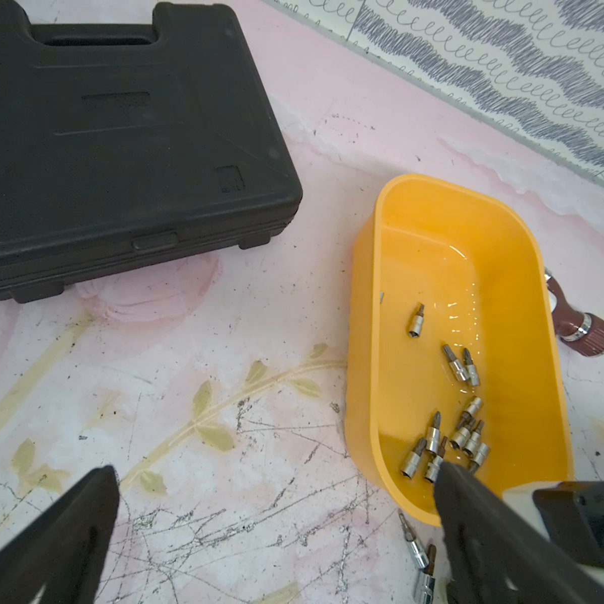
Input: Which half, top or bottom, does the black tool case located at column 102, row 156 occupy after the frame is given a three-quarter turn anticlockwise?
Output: top
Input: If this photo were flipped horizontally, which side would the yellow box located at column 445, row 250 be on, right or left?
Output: left
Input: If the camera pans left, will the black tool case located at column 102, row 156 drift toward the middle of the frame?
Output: yes
